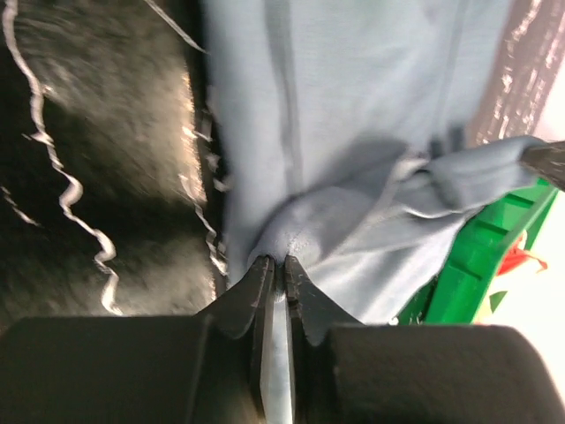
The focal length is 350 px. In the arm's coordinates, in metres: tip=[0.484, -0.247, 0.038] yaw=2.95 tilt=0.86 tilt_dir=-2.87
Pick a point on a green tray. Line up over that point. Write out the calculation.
Green tray: pixel (452, 299)
Spot straight below the gripper: (258, 247)
Gap right in the picture ~ 0.321 m
Gap up in the picture ~ -0.233 m
Picture right, in the arm's axes = (cos(yaw), sin(yaw)) = (cos(2.95), sin(2.95)) = (-0.982, 0.190)
Picture up, in the arm's axes = (-sin(yaw), cos(yaw)) = (-0.190, -0.982)
Move = gap right * picture right + gap up * picture up = 0.321 * (-0.982, 0.190) + (-0.233) * (-0.190, -0.982) = (-0.271, 0.290) m
New position = tip + move = (0.484, -0.247) + (-0.271, 0.290) = (0.213, 0.043) m
Length of the move = sqrt((-0.271)**2 + 0.290**2) = 0.397 m
Already lined up (within 0.02 m)? 0.397 >= 0.02, so no
